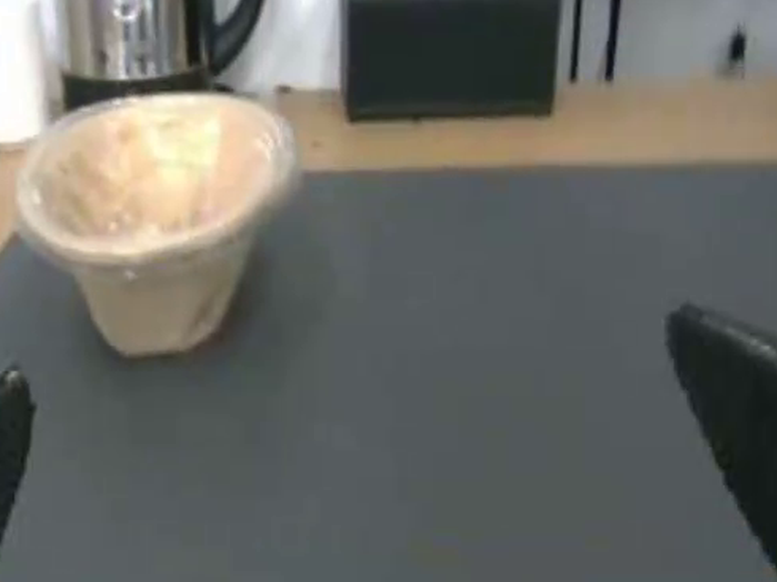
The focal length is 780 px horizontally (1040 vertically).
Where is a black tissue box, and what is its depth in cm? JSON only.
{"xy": [457, 46], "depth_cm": 71.6}
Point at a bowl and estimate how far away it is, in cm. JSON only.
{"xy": [146, 192], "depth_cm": 47.3}
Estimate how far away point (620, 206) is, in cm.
53.7
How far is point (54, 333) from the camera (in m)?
0.411
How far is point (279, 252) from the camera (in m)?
0.488
